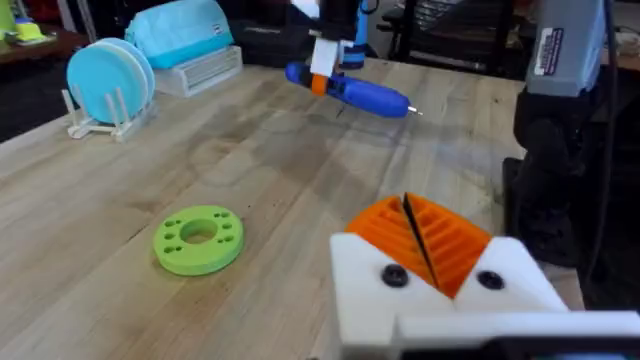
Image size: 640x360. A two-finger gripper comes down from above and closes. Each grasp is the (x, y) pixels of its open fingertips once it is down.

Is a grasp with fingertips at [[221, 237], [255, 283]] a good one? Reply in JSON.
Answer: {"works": false, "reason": "finger_hits_object"}

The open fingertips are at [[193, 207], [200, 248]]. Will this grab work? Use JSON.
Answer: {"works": true}

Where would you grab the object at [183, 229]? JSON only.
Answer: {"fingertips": [[197, 238], [232, 283]]}

